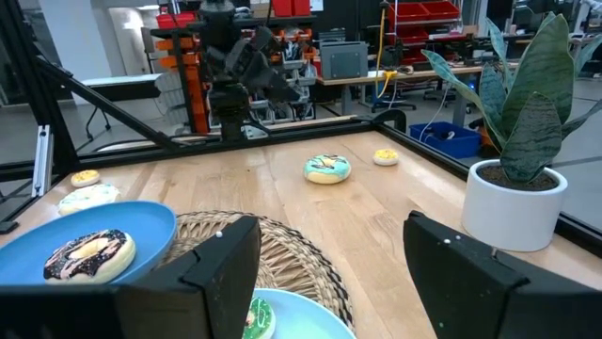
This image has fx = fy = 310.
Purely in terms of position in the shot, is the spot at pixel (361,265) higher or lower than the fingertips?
lower

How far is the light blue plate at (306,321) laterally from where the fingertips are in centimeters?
left: 0.9

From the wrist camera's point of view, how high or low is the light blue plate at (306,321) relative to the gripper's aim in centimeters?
down: 15.0

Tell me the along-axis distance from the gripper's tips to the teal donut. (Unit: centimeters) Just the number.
39.0

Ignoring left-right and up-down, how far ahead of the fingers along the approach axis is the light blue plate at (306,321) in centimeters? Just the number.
9.8

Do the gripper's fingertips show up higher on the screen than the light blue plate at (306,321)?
yes

